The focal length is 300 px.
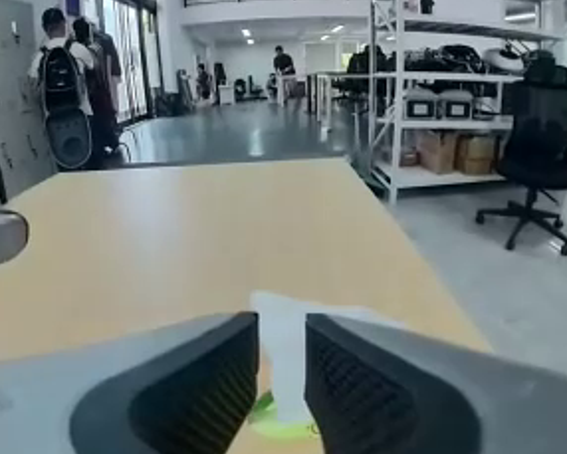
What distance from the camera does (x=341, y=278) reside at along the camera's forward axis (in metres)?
0.415

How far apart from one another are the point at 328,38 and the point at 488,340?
4.884 meters

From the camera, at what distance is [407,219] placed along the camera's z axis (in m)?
1.997

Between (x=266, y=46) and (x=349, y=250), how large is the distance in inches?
200.68

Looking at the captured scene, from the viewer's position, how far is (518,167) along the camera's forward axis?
1.485m

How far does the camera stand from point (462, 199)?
2.186 meters

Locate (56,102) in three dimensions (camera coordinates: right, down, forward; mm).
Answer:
(-1804, -908, 1877)

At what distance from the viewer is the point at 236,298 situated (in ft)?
1.270

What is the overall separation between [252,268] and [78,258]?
0.998 feet

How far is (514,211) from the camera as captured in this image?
1689 mm

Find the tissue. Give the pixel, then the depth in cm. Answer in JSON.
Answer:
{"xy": [282, 371], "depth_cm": 18.4}

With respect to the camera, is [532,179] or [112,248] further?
[532,179]

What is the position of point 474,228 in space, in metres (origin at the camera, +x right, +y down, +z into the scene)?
(1.254, 0.052, 1.799)

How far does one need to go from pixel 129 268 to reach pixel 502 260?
1804 millimetres

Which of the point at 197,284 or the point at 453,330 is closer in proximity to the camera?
the point at 453,330

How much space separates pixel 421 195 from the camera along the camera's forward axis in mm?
2297

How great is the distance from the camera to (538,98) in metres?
1.456

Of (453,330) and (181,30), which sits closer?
(453,330)
